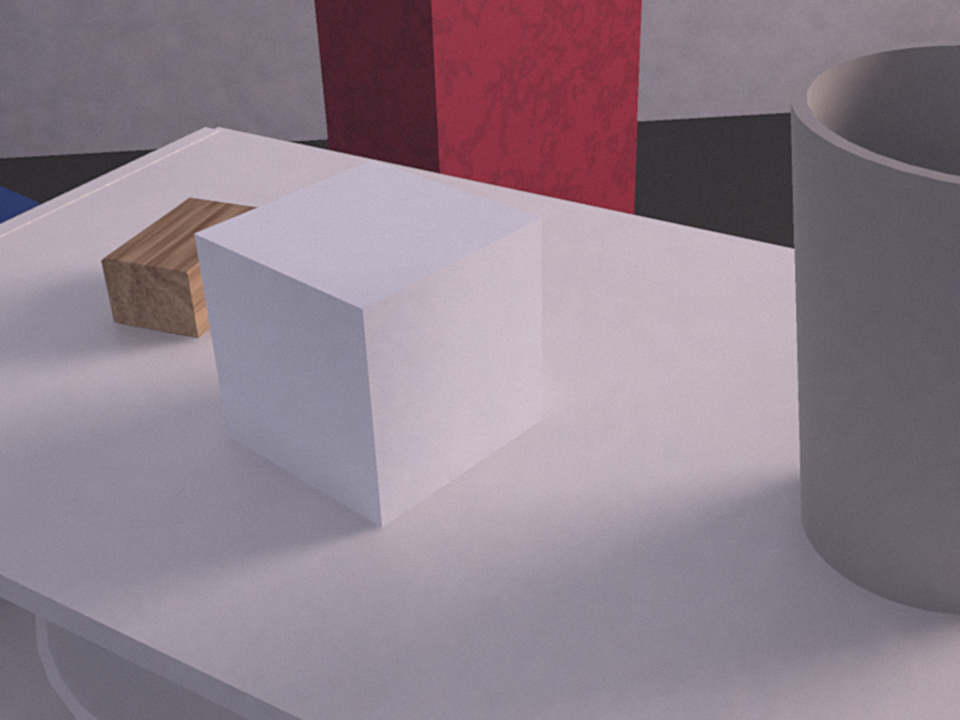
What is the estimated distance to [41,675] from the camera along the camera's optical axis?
0.422 meters

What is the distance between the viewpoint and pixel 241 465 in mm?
295

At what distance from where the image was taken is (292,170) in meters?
0.452

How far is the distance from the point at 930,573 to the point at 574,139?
1530 mm

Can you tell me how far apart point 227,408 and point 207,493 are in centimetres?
2.4

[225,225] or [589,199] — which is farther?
[589,199]

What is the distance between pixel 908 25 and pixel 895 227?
347.5 centimetres

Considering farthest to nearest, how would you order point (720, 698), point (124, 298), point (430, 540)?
point (124, 298), point (430, 540), point (720, 698)

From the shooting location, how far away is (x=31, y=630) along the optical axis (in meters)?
0.441

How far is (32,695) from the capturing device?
41.4cm

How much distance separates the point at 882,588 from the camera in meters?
0.248

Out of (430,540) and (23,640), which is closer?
(430,540)

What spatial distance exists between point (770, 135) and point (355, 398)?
10.608ft

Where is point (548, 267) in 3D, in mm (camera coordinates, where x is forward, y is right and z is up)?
(379, 21, 29)

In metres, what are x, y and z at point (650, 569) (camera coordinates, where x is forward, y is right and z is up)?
(0.259, 0.036, -0.044)

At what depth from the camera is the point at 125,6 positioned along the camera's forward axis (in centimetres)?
317.1

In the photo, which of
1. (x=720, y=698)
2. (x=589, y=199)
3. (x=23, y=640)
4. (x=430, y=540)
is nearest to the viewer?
(x=720, y=698)

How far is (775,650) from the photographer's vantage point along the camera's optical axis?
0.238 m

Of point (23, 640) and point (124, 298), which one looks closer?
point (124, 298)

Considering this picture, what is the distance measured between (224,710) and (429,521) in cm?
16.5

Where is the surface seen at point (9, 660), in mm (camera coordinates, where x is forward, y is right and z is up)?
(429, -164, -105)

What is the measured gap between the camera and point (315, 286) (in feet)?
0.831

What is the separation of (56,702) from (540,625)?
0.235 meters
